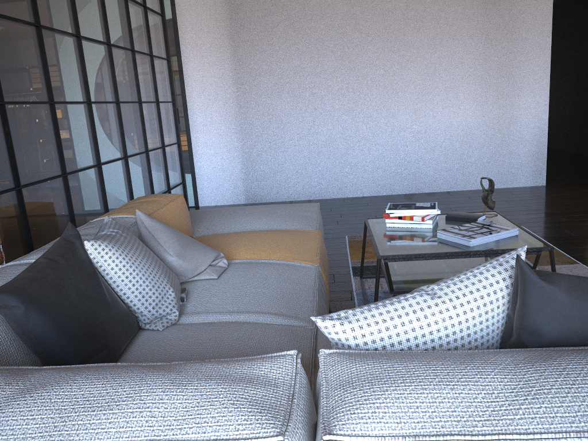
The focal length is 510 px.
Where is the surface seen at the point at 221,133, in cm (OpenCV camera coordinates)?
(-82, -103, 578)

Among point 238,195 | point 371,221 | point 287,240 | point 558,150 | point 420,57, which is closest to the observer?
point 287,240

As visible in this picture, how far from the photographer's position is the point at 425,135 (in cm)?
565

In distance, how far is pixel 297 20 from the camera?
545cm

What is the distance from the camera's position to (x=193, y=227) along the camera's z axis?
3.23 meters

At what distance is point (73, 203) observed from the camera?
2792 mm

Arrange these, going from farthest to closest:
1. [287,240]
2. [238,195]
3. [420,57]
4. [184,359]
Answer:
[238,195]
[420,57]
[287,240]
[184,359]

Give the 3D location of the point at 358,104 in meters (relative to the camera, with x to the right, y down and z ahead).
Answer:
(0.71, -1.32, 5.61)

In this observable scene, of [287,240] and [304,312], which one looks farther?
[287,240]

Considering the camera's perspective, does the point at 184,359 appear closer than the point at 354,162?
Yes

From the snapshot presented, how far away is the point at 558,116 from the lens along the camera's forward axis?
862 centimetres

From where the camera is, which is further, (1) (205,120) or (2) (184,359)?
(1) (205,120)

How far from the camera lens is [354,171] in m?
5.79

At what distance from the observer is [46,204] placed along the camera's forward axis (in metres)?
2.53

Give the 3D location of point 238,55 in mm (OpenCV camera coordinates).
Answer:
(-606, -1842, 5570)

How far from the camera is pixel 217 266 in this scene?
214cm

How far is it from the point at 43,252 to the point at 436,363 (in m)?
1.49

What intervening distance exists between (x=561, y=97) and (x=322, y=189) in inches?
203

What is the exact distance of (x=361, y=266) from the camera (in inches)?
121

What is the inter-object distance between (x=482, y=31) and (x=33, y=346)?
538 cm

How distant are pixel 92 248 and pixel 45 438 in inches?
35.1

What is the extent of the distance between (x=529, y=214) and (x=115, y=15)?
145 inches

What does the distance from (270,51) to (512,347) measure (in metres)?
5.04
